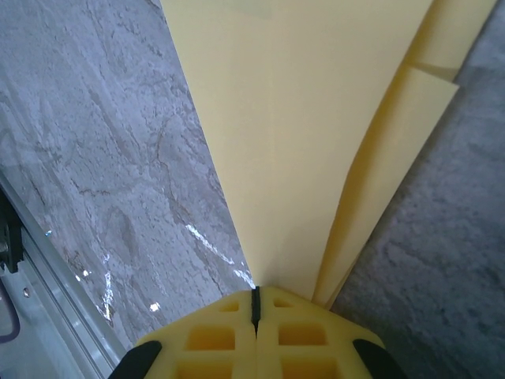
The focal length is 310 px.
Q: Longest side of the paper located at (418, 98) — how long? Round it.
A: 5 centimeters
